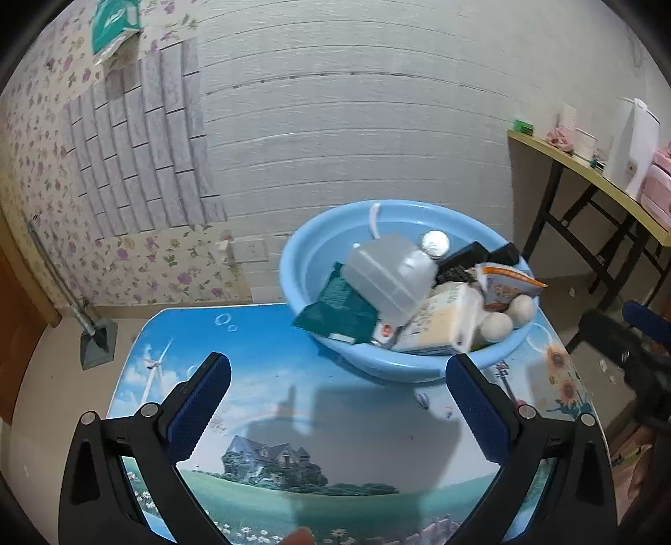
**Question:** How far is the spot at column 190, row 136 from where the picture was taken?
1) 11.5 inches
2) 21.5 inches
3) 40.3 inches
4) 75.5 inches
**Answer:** 2

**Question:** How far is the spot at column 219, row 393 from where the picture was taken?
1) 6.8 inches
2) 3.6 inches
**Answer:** 2

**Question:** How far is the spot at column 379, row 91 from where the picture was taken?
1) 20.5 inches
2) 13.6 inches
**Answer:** 1

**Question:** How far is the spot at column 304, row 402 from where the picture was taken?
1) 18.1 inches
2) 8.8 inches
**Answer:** 2

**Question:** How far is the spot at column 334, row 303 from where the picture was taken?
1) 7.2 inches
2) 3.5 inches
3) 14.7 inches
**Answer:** 1

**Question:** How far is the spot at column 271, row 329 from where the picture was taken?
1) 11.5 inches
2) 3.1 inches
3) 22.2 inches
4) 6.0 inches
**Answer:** 1

